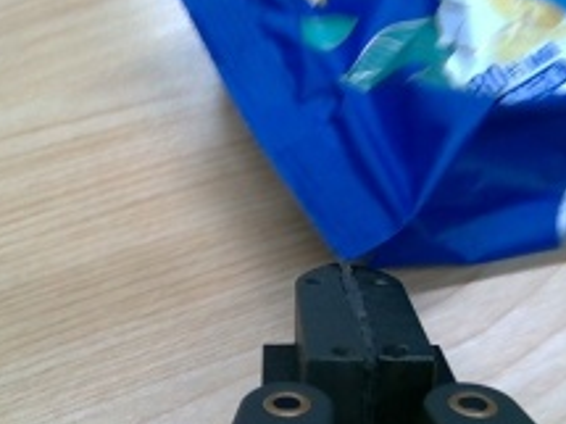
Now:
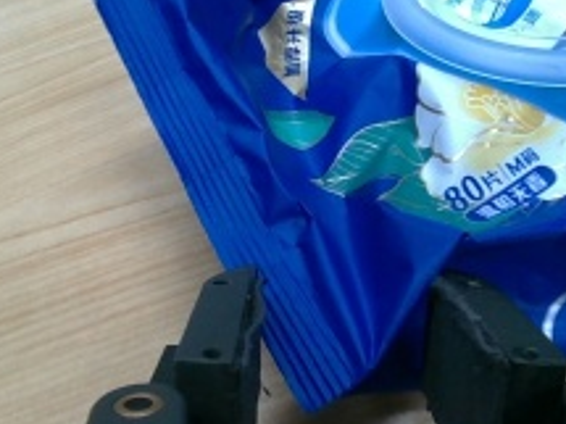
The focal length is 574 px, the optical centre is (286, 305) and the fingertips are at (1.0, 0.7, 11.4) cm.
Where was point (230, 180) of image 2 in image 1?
[263, 60]
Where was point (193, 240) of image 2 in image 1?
[215, 136]
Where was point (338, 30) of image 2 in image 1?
out of view
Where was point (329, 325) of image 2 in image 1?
[365, 187]
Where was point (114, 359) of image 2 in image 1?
[137, 241]
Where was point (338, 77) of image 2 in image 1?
out of view
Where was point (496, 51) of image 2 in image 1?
out of view
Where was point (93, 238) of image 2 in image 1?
[111, 133]
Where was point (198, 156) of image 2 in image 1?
[231, 37]
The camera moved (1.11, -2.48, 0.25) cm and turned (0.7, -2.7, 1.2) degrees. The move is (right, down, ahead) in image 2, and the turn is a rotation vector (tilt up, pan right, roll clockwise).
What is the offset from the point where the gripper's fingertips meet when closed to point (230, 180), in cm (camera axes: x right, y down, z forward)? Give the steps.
Match in image 1: (263, 60)
Lens distortion: small
Without the rotation = (263, 60) rotated by (-0.7, 2.7, -1.2) degrees = (285, 69)
Disparity in y = 69 - 180 = -111 px
Pixels from centre = 69 - 305 = -236 px
Depth = (focal length · move down - pixels from centre · move ahead) / disparity = (574 · (-2.48) - (-236) · 0.25) / (-111) = (-1423.52 - (-59)) / (-111) = -1364.52 / (-111) = 12.3 cm
Right of the camera = (x - centre x) · depth / focal length = (230 - 286) · 12.3 / 574 = -1.2 cm
Down from the camera = (y - centre y) · depth / focal length = (180 - 305) · 12.3 / 574 = -2.7 cm
From the fingertips = (right, down, depth) - fingertips = (-1.2, -2.7, 12.3) - (1.0, 0.7, 11.4) = (-2.2, -3.4, 0.9) cm
Between the fingers? no
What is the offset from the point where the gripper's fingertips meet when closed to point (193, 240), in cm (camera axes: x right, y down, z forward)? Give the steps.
Match in image 1: (215, 136)
Lens distortion: small
Without the rotation = (215, 136) rotated by (-0.7, 2.7, -1.2) degrees = (239, 146)
Disparity in y = 146 - 240 = -94 px
Pixels from centre = 146 - 305 = -159 px
Depth = (focal length · move down - pixels from centre · move ahead) / disparity = (574 · (-2.48) - (-159) · 0.25) / (-94) = (-1423.52 - (-39.75)) / (-94) = -1383.77 / (-94) = 14.7 cm
Right of the camera = (x - centre x) · depth / focal length = (193 - 286) · 14.7 / 574 = -2.4 cm
Down from the camera = (y - centre y) · depth / focal length = (240 - 305) · 14.7 / 574 = -1.7 cm
From the fingertips = (right, down, depth) - fingertips = (-2.4, -1.7, 14.7) - (1.0, 0.7, 11.4) = (-3.4, -2.4, 3.3) cm
Between the fingers? no
